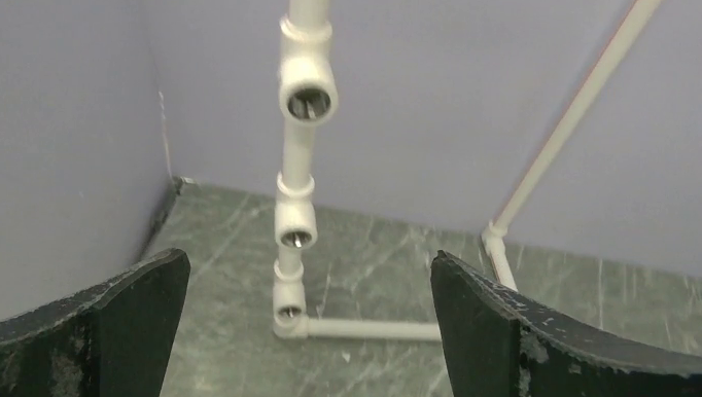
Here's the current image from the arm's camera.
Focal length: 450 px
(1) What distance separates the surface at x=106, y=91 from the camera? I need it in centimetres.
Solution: ~52.3 centimetres.
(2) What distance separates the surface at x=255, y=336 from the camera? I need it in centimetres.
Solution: ~63.1 centimetres.
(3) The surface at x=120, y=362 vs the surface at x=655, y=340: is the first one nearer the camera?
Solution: Yes.
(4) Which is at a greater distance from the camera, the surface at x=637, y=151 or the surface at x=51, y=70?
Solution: The surface at x=637, y=151.
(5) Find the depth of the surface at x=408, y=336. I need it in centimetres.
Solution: ~66.2 centimetres.
